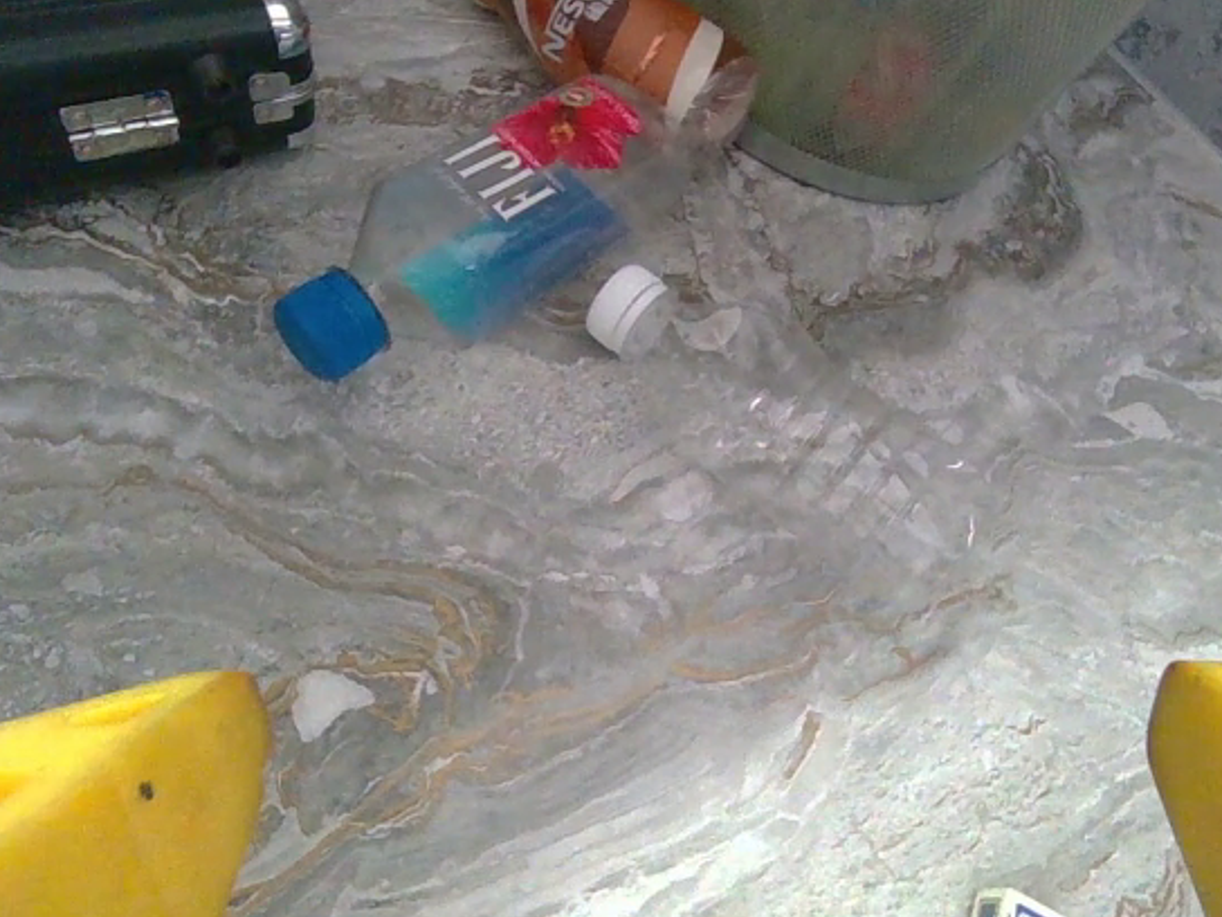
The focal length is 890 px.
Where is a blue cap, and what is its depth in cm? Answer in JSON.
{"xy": [329, 318], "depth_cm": 26.7}
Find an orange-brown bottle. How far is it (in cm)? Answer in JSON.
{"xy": [594, 19], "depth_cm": 35.7}
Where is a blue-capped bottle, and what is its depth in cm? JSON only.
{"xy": [493, 221], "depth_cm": 29.0}
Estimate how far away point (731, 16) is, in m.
0.382
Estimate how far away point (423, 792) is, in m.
0.248
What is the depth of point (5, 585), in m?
0.242
